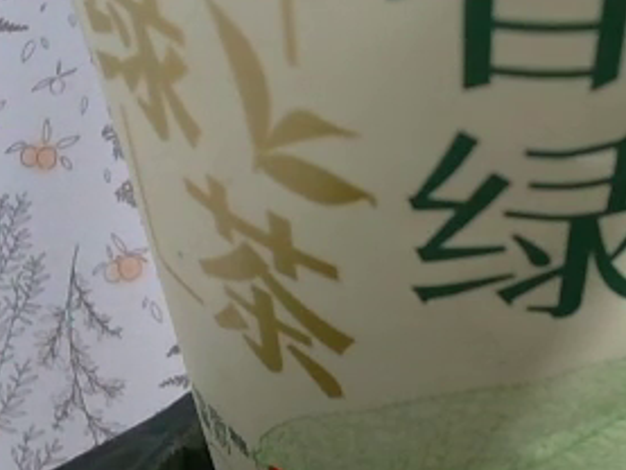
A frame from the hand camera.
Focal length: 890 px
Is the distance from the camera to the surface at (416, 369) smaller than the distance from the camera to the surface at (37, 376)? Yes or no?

Yes

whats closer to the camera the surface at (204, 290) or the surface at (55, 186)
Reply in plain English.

In the depth comparison of the surface at (204, 290) and the surface at (55, 186), the closer one is the surface at (204, 290).

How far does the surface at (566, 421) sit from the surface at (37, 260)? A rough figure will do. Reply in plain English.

From the surface at (37, 260) to the surface at (566, 421) it is 36 cm.

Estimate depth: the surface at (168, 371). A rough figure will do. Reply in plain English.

Relative to the camera, the surface at (168, 371) sits at a depth of 38 cm.

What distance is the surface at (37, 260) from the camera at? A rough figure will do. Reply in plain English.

The surface at (37, 260) lies at roughly 40 cm from the camera.

